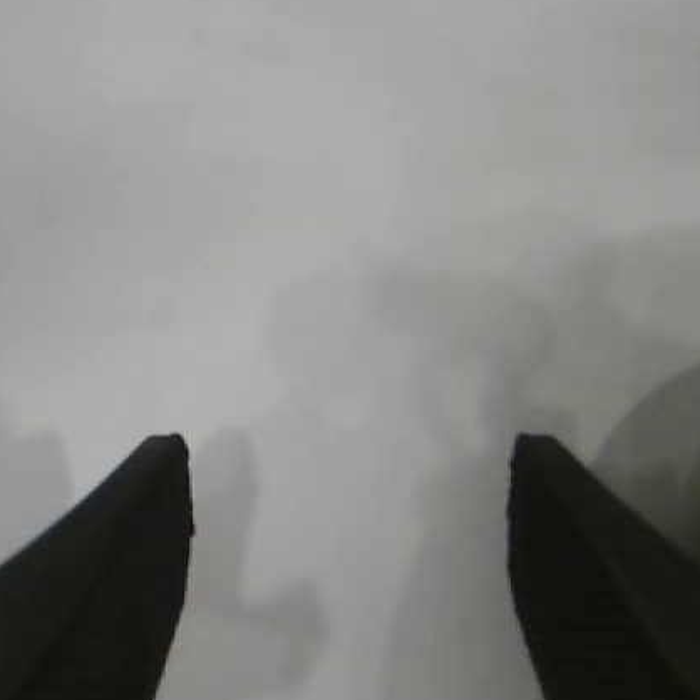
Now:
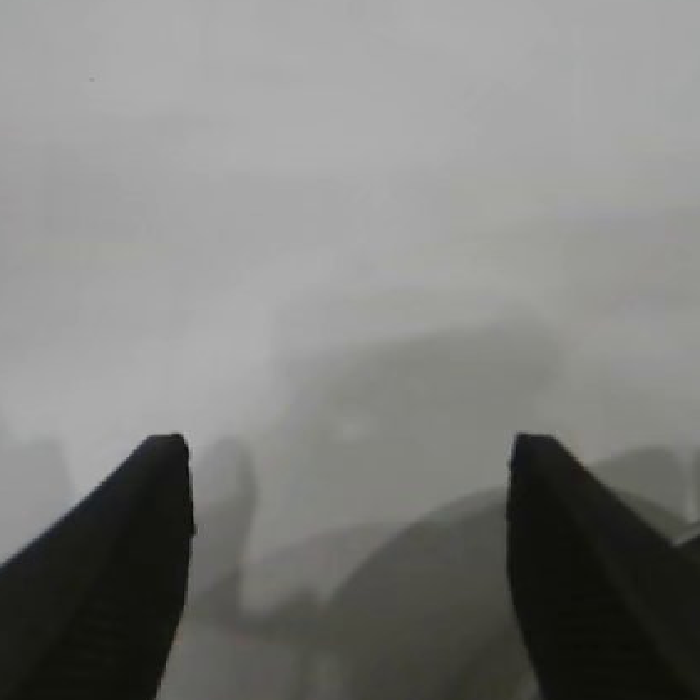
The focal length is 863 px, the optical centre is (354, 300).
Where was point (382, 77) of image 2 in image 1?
[376, 61]
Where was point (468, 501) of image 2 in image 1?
[468, 486]
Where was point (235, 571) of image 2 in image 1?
[236, 560]
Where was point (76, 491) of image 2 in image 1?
[74, 487]
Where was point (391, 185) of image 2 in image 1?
[386, 169]
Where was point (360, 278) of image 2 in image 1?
[357, 265]
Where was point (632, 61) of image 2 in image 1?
[627, 41]
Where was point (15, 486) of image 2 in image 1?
[13, 479]
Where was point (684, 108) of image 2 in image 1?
[680, 88]
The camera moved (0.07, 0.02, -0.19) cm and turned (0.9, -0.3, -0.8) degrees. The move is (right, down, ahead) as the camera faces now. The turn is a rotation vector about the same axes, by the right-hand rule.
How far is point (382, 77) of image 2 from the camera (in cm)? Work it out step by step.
Same point in image 1: (376, 61)
Lens distortion: small
Corrected for the turn = (376, 61) rotated by (-0.9, 0.3, 0.8) degrees = (384, 76)
Disparity in x = 384 - 382 = 2 px, too small to triangulate
Depth by eye ~ 31.0 cm
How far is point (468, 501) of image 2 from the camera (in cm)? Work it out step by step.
Same point in image 1: (468, 486)
Lens distortion: small
Corrected for the turn = (468, 486) rotated by (-0.9, 0.3, 0.8) degrees = (470, 502)
Disparity in x = 470 - 468 = 2 px, too small to triangulate
Depth by eye ~ 27.7 cm
